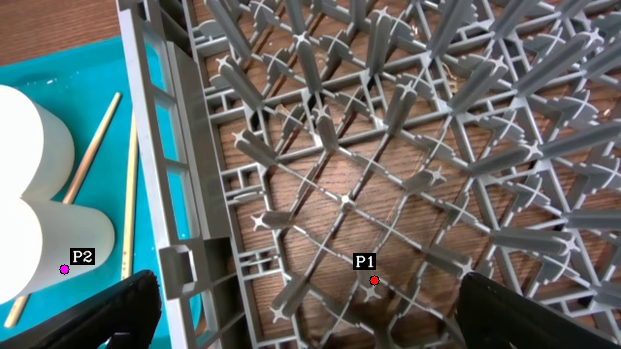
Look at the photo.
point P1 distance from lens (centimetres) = 18.1
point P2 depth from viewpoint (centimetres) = 23.6
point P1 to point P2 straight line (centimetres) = 23.0
